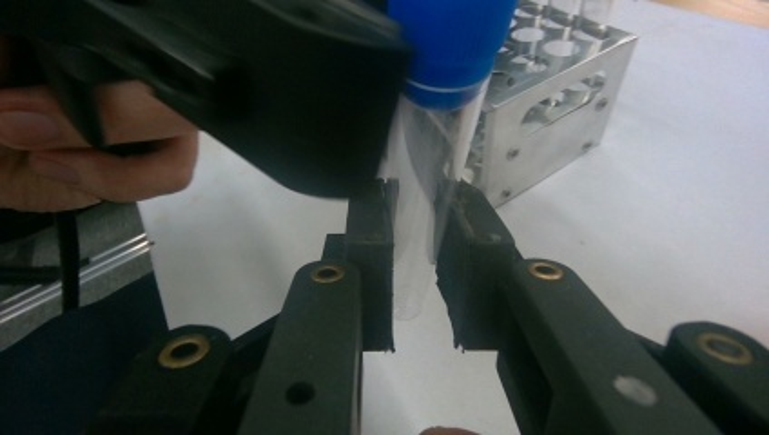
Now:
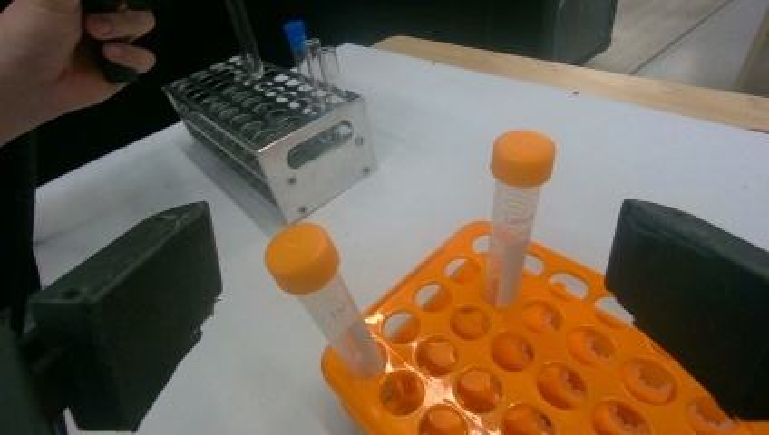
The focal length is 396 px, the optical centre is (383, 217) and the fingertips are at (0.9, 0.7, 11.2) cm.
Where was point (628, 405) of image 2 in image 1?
out of view
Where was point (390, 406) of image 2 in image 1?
out of view
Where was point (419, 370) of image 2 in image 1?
out of view
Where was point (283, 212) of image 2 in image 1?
[487, 196]
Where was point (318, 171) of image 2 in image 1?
[543, 142]
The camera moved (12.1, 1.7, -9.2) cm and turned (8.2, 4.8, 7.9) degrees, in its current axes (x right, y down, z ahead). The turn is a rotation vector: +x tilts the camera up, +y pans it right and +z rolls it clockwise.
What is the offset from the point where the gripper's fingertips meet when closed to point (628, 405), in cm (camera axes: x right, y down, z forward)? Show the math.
In image 1: out of view, so can't triangulate
Depth by eye ≈ 14.4 cm
Right of the camera = (x - centre x) · depth / focal length = (628 - 383) · 14.4 / 396 = 8.9 cm
Down from the camera = (y - centre y) · depth / focal length = (405 - 217) · 14.4 / 396 = 6.8 cm
From the fingertips = (right, down, depth) - fingertips = (8.9, 6.8, 14.4) - (0.9, 0.7, 11.2) = (8.0, 6.1, 3.2) cm
Between the fingers? no
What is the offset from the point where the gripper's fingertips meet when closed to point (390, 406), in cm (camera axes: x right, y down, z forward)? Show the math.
In image 1: out of view, so can't triangulate
Depth by eye ≈ 16.2 cm
Right of the camera = (x - centre x) · depth / focal length = (390 - 383) · 16.2 / 396 = 0.3 cm
Down from the camera = (y - centre y) · depth / focal length = (406 - 217) · 16.2 / 396 = 7.7 cm
From the fingertips = (right, down, depth) - fingertips = (0.3, 7.7, 16.2) - (0.9, 0.7, 11.2) = (-0.6, 7.0, 5.0) cm
Between the fingers? no
